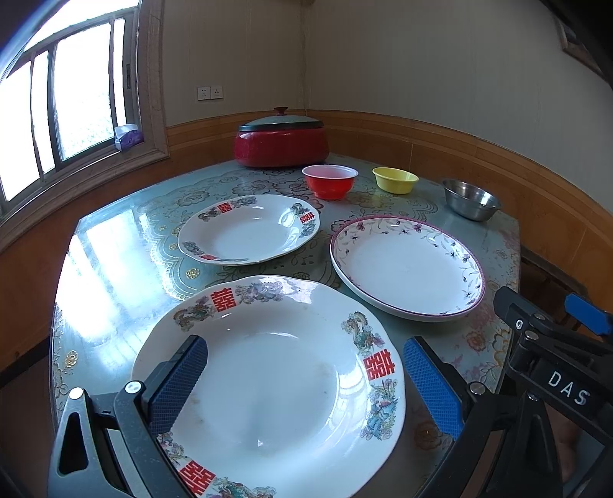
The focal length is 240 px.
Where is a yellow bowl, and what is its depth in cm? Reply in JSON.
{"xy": [392, 180], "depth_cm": 48.3}
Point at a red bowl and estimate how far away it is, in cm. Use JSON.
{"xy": [328, 182], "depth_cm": 43.1}
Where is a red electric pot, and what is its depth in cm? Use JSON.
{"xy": [279, 140], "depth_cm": 61.9}
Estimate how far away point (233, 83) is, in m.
1.115
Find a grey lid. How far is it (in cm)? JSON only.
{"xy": [282, 122], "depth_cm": 61.2}
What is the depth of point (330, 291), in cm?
20.9
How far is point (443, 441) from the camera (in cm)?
12.4
